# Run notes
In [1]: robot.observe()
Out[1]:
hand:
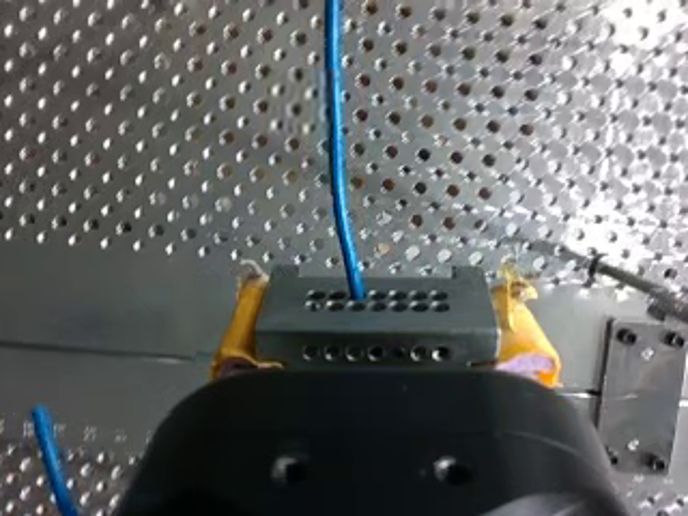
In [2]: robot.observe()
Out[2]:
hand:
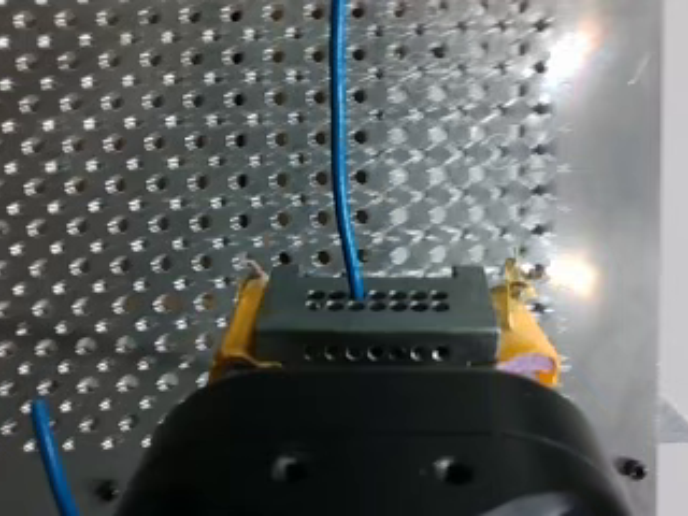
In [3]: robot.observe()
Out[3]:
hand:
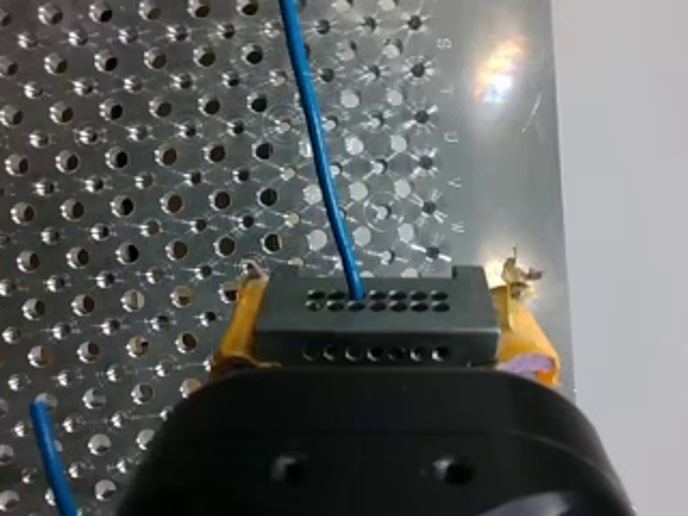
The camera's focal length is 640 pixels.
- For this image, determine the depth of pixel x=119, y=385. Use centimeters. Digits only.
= 28
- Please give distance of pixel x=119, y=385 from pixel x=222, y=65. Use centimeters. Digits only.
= 14
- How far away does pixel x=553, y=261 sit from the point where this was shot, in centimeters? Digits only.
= 29
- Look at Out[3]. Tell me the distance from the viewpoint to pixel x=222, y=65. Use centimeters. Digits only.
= 28
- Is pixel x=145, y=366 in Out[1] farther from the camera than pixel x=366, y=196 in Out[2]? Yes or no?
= yes
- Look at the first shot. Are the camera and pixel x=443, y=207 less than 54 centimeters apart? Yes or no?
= yes
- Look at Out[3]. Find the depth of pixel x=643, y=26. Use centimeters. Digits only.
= 30
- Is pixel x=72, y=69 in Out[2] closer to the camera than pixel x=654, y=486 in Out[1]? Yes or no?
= yes
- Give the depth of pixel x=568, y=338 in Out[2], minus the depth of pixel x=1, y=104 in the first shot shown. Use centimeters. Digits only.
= -7
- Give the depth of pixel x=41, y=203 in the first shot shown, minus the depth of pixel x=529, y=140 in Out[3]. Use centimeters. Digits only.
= 12
